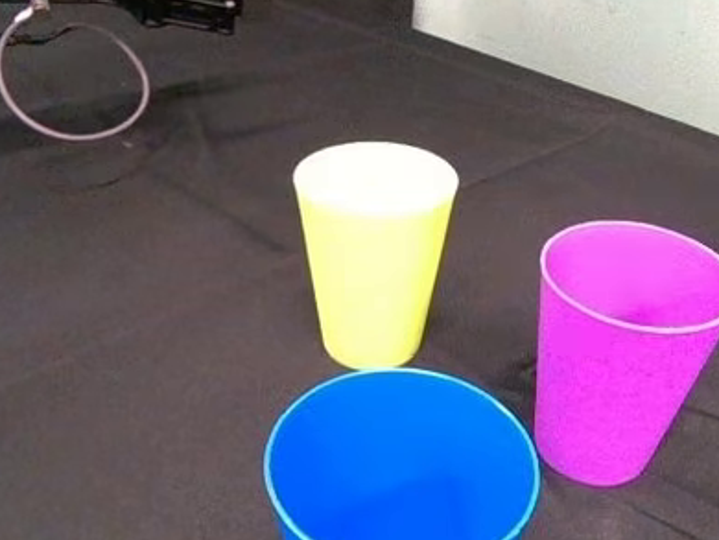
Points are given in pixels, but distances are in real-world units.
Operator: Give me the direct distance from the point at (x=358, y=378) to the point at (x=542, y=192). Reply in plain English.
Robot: Close to 30.3 cm.
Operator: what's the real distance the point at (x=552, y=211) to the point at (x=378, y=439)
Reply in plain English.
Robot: Somewhere around 27.7 cm.
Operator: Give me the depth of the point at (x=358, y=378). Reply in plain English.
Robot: Roughly 18.8 cm from the viewpoint.
